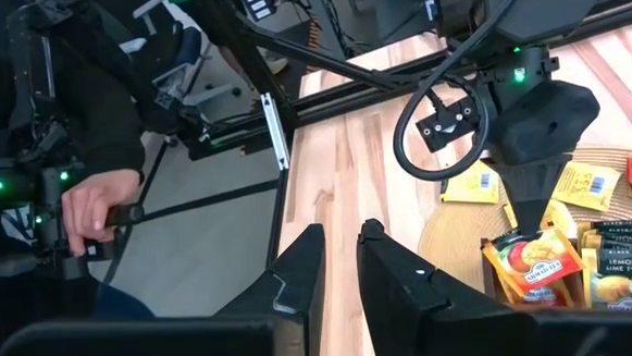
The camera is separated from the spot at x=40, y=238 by 36 centimetres.
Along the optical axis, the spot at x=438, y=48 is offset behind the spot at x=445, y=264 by 26 centimetres.
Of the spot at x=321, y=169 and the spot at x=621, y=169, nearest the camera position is the spot at x=621, y=169.
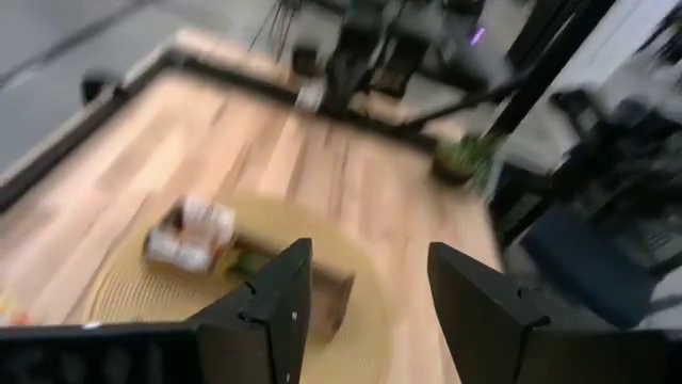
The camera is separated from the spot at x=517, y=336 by 6 centimetres.
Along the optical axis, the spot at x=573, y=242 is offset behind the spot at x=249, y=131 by 49 centimetres.
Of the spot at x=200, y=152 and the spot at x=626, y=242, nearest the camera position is the spot at x=200, y=152.
